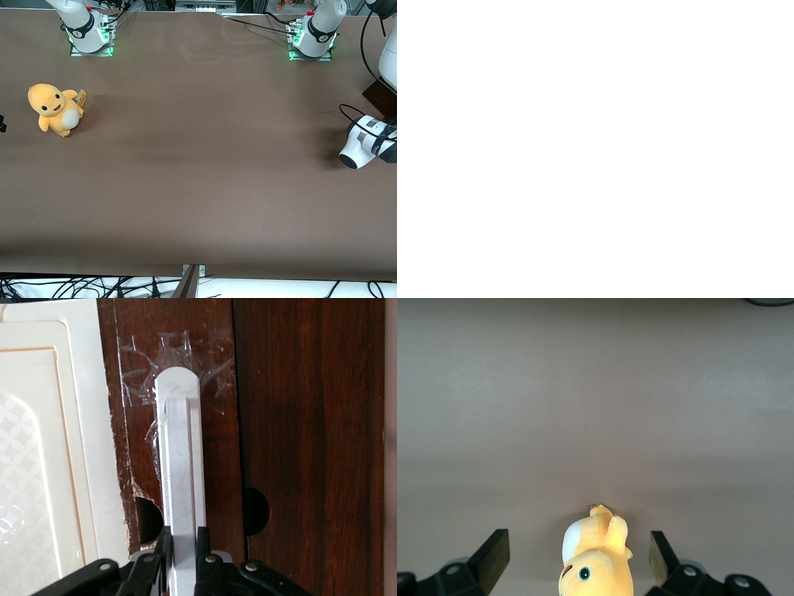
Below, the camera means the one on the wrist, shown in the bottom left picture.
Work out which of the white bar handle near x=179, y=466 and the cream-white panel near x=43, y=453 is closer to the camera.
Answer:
the white bar handle
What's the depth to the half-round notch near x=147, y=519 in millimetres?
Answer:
188 mm
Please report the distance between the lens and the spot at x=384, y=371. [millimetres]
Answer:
181 mm
